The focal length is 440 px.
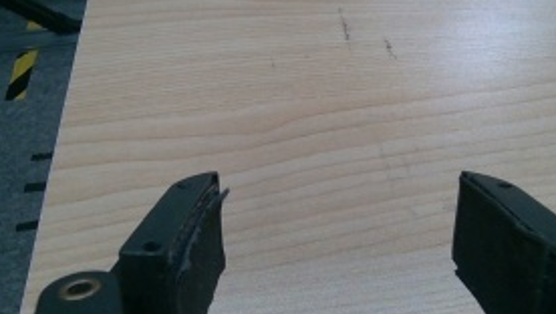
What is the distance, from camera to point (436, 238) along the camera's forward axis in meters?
0.17

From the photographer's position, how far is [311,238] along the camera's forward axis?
17.0 centimetres

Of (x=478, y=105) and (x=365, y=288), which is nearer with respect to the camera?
(x=365, y=288)

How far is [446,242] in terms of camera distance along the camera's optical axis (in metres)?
0.17

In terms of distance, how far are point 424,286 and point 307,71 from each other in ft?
0.41

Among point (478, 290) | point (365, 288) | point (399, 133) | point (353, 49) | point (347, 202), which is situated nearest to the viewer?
point (478, 290)

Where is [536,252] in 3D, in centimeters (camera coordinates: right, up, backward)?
(4.3, -1.6, -7.0)

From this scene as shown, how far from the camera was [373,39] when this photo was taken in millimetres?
242

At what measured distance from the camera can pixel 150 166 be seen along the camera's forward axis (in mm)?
196

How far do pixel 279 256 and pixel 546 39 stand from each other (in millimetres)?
193

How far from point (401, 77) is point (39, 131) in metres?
1.03

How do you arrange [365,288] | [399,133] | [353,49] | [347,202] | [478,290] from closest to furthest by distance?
1. [478,290]
2. [365,288]
3. [347,202]
4. [399,133]
5. [353,49]

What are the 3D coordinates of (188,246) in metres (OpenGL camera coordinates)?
(-0.016, -0.016, -0.079)

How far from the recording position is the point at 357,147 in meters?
0.20

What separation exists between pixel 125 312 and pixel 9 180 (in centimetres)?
105.1

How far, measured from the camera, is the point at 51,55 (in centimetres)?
121.1

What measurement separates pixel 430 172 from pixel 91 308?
15.4cm

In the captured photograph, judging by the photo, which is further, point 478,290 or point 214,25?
point 214,25

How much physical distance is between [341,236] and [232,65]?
11.4 cm

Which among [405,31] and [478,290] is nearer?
[478,290]

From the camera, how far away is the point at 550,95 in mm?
210

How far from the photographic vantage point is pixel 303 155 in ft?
0.64

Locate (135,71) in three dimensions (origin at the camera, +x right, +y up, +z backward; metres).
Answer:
(-0.074, 0.045, -0.235)
